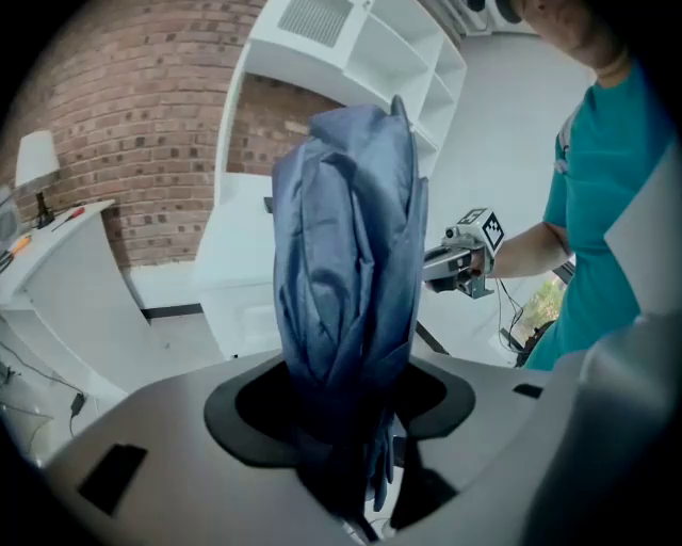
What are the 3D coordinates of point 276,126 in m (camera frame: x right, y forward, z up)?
(-0.279, 0.542, 0.640)

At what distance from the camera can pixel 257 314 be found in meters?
0.286

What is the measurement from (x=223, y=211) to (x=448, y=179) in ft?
3.663

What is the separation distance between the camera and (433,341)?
110.3 centimetres

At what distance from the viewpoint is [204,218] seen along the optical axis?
622 millimetres

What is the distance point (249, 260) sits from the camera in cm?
26.0

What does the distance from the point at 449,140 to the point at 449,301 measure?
1.059m

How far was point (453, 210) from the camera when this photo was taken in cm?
79.0

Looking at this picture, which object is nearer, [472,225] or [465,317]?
[472,225]

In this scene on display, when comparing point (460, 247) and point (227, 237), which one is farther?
point (227, 237)

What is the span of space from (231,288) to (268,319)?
0.373 feet

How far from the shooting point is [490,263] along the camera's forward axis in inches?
8.59

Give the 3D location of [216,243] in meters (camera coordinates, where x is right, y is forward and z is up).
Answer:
(-0.238, 0.266, 0.053)

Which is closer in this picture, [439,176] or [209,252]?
[209,252]

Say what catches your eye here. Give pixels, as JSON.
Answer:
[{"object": "umbrella", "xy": [348, 267]}]

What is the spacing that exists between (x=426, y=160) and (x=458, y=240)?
856 mm

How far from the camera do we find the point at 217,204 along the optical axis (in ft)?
1.316

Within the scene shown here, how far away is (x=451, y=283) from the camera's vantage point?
275 mm
